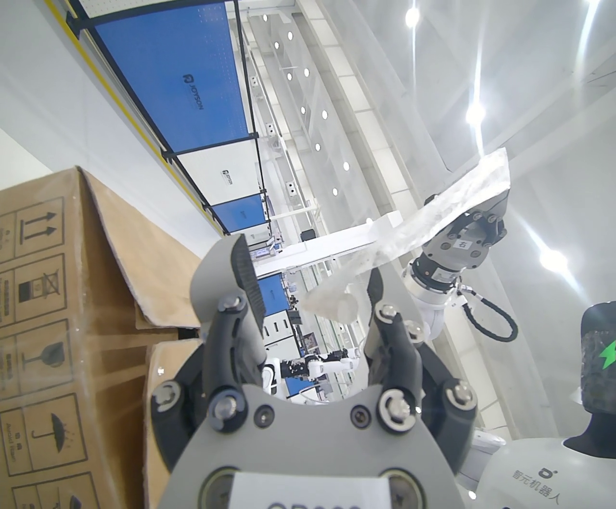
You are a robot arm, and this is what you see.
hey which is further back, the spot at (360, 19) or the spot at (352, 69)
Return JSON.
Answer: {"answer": "spot at (352, 69)"}
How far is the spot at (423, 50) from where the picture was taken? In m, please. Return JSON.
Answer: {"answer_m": 4.19}
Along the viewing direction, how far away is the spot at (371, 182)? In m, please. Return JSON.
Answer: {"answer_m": 6.05}
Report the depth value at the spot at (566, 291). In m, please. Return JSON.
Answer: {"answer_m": 3.35}
